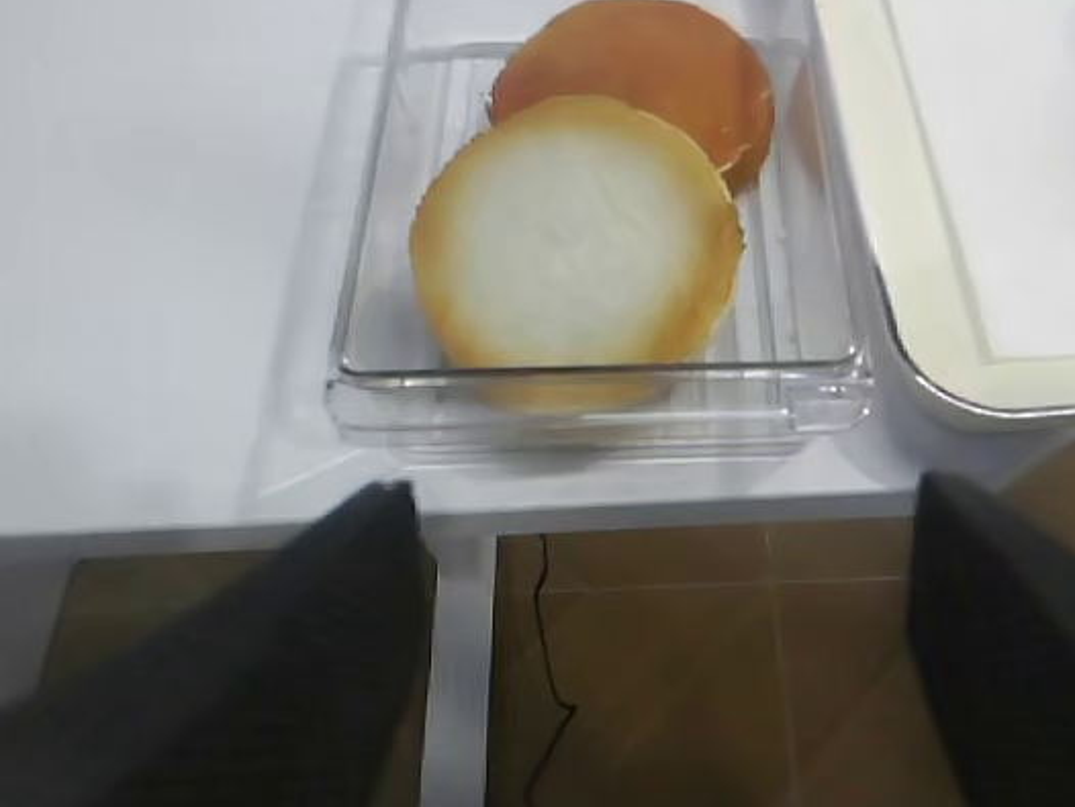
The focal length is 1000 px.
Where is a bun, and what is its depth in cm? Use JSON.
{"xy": [657, 54], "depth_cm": 34.4}
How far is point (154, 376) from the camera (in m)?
0.31
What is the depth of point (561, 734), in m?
0.96
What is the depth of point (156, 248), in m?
0.34
